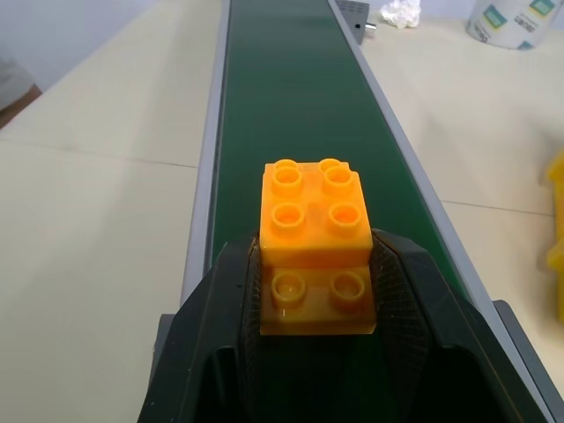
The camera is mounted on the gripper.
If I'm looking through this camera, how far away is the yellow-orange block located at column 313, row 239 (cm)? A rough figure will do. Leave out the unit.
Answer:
10
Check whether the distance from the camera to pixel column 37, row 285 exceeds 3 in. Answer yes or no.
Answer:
yes
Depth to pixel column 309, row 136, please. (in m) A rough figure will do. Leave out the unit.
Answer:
0.16
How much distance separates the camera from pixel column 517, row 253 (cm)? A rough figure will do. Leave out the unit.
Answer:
22
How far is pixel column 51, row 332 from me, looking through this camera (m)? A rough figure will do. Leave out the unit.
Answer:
0.16
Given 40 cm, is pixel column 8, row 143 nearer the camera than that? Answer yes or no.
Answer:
yes
